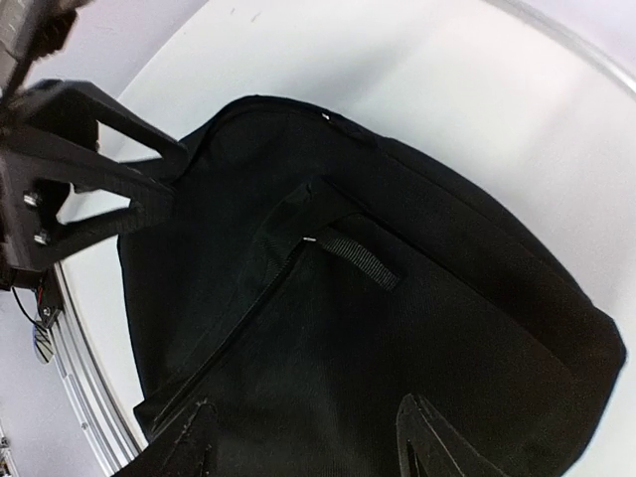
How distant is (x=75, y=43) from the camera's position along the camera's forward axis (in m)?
0.410

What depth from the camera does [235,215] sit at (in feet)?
0.881

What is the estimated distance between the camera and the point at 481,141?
0.940ft

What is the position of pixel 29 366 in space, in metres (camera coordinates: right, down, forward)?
(-0.533, 0.240, 0.465)

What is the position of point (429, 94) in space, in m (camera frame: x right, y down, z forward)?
(0.121, -0.147, 0.314)

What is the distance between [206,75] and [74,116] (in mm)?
341

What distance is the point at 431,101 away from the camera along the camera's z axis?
0.312m

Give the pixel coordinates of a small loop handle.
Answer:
(363,260)

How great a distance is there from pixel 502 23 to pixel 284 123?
11.62 inches

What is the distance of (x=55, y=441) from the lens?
0.405m

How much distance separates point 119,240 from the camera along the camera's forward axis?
326 millimetres

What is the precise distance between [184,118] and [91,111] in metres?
0.308

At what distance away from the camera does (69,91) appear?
0.450 ft

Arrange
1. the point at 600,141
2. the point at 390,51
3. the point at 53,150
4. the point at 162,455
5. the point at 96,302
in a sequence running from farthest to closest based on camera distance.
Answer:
the point at 96,302 → the point at 390,51 → the point at 600,141 → the point at 53,150 → the point at 162,455

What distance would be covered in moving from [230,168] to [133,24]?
0.427m

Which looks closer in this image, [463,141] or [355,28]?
[463,141]

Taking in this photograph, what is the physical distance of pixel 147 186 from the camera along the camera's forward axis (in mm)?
132

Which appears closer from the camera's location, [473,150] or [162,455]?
[162,455]
